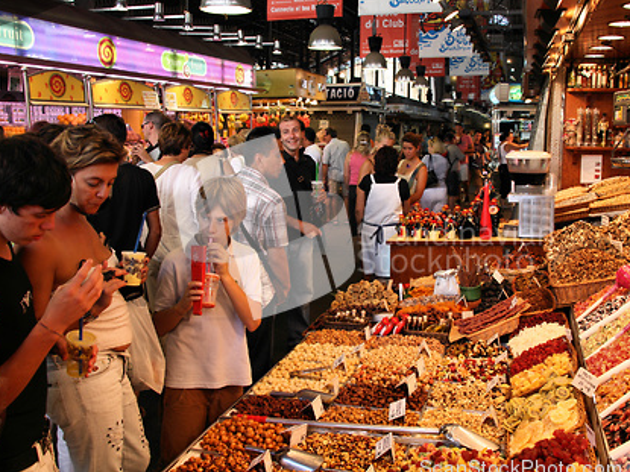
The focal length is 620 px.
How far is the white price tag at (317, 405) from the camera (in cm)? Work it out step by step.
Edges: (318, 395), (315, 419)
Real size ≈ 13.4 cm
Size in pixels = √((318 - 315)² + (419 - 395)²) = 24 px
Distance from the camera = focal length · real size / size in pixels = 620 · 13.4 / 24 = 346.2 cm
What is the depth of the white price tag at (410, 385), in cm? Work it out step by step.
Edges: (408, 375), (412, 393)
Real size ≈ 11.0 cm
Size in pixels = √((412 - 408)² + (393 - 375)²) = 18 px
Distance from the camera = focal length · real size / size in pixels = 620 · 11.0 / 18 = 378.9 cm
